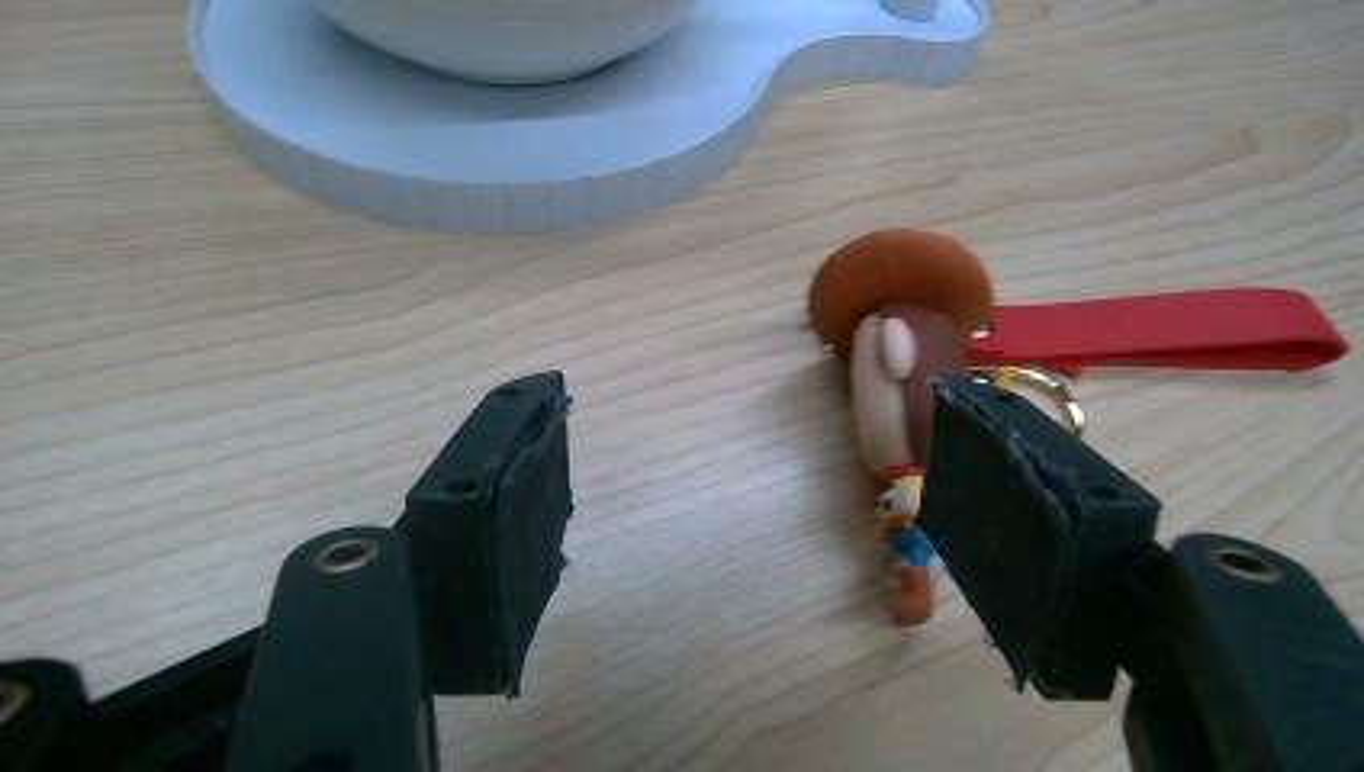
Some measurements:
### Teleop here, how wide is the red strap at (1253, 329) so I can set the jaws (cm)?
1.7 centimetres

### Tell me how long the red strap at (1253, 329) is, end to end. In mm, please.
Somewhere around 86 millimetres.

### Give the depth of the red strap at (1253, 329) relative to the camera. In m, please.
I'd say 0.170 metres.

